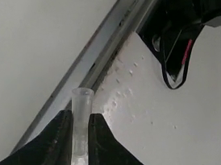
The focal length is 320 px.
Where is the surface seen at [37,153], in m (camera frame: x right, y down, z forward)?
(-0.022, 0.021, 0.092)

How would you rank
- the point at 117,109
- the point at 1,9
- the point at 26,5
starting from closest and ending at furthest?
the point at 1,9, the point at 26,5, the point at 117,109

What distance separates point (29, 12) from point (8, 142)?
155 mm

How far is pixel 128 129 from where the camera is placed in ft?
1.548

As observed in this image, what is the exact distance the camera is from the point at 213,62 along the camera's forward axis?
0.654m

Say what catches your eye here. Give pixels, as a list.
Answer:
- clear-barrelled pen (81, 103)

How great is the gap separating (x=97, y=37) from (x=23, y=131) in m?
0.171

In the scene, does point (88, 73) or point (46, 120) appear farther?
point (88, 73)

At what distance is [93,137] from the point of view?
0.107 m

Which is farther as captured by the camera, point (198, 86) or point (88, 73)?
point (198, 86)

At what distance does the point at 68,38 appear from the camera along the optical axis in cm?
41.1

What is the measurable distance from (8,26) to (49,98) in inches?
3.90

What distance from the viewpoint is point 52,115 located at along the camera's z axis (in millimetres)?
386

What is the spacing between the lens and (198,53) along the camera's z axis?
0.620m

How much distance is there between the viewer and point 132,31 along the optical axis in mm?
497

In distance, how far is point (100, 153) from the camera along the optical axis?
0.304 feet

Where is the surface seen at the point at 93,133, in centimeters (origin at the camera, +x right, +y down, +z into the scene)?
(-0.6, 1.8, 11.2)

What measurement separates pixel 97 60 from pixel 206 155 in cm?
30.9
